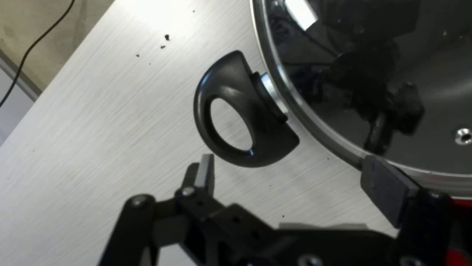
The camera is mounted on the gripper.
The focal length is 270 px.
Not the length, the width: how wide is the handle?
[A] 3 cm
[B] 6 cm
[C] 2 cm
[D] 1 cm
[B] 6 cm
Work out how far the handle is from the camera's viewpoint.
[A] 18 cm
[B] 71 cm
[C] 140 cm
[D] 36 cm
[A] 18 cm
